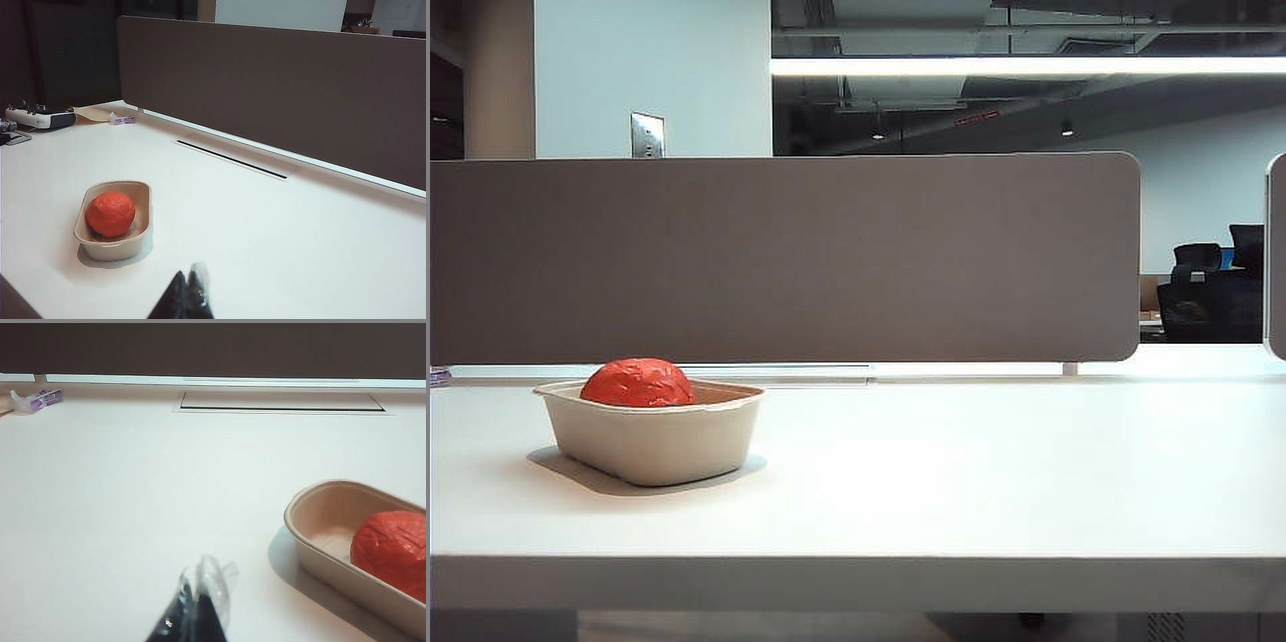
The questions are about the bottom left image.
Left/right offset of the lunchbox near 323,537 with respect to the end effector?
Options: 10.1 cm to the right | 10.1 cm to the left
10.1 cm to the right
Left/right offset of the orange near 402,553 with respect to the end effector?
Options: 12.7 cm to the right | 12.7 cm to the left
12.7 cm to the right
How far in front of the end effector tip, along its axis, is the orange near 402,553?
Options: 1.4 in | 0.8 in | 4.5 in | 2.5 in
4.5 in
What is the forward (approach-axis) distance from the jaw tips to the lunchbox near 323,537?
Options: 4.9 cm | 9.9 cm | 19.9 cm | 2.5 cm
19.9 cm
